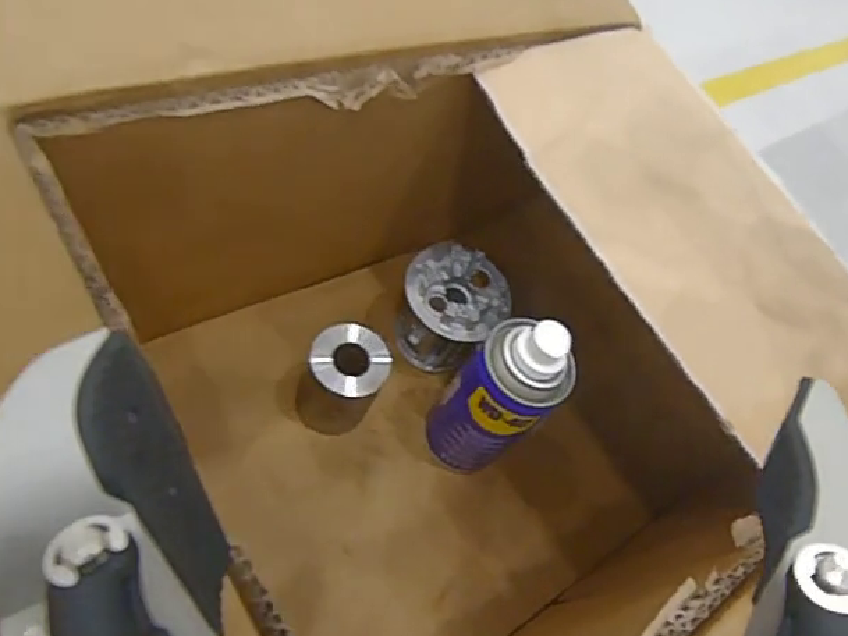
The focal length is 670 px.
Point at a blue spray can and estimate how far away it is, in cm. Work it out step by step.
Pixel: (493, 401)
Edges: (467, 363), (537, 424)
Size in the image = sqrt((537 - 467)^2 + (424 - 363)^2) = 93 px
Real size: about 4.2 cm
Distance from the camera = focal length * real size / size in the image = 670 * 4.2 / 93 = 30.3 cm
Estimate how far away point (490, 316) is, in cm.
34.9
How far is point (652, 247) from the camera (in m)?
0.285
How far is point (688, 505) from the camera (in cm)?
36.2
